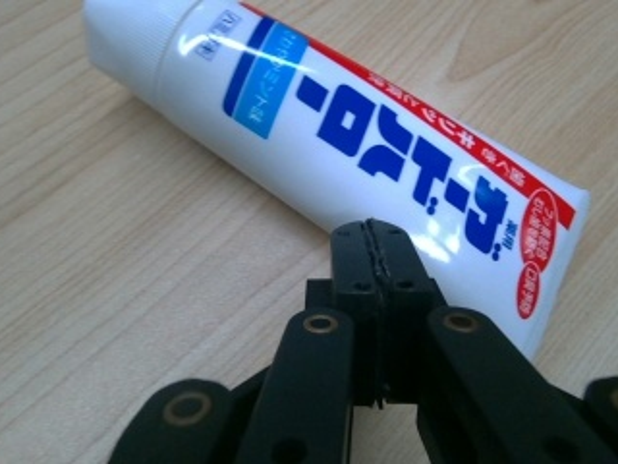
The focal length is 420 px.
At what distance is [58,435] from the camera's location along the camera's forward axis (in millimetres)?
112

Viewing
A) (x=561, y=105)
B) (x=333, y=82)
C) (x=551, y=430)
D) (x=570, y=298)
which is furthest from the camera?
(x=561, y=105)

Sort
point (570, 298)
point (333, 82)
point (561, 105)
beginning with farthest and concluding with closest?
point (561, 105) → point (570, 298) → point (333, 82)

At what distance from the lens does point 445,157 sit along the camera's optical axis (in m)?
0.115

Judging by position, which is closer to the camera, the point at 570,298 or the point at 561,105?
the point at 570,298

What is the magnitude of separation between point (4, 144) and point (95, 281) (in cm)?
5.6

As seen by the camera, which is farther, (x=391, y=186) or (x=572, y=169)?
(x=572, y=169)

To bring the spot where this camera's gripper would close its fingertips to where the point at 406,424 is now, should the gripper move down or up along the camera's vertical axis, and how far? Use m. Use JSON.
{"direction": "down", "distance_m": 0.047}

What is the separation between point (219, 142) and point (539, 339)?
0.348 ft

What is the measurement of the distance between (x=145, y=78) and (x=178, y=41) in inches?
0.56

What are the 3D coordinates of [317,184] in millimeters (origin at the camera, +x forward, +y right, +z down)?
(114, 2, -13)

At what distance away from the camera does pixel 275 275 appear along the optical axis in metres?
0.128

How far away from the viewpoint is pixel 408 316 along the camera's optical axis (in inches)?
3.01

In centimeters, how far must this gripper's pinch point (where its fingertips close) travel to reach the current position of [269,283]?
2.9

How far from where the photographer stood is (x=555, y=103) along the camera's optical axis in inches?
6.02

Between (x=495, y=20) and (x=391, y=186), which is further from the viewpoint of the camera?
(x=495, y=20)

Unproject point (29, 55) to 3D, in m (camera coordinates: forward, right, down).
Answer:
(0.146, -0.096, -0.061)

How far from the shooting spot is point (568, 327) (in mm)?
129

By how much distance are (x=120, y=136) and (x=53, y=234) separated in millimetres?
37

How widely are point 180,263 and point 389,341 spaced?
0.074 m

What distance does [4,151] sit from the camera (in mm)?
135

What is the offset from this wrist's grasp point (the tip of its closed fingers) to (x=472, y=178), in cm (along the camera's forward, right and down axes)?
(0.1, 3.2, -2.2)

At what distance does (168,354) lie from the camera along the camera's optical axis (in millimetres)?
120

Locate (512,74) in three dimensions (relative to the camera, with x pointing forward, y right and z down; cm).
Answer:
(15.6, 7.7, -6.0)

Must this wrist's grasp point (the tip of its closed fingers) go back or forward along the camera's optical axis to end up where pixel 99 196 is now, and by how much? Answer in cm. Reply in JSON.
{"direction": "forward", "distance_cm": 1.9}

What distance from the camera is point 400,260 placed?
0.084m

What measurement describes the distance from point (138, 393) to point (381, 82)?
110 mm
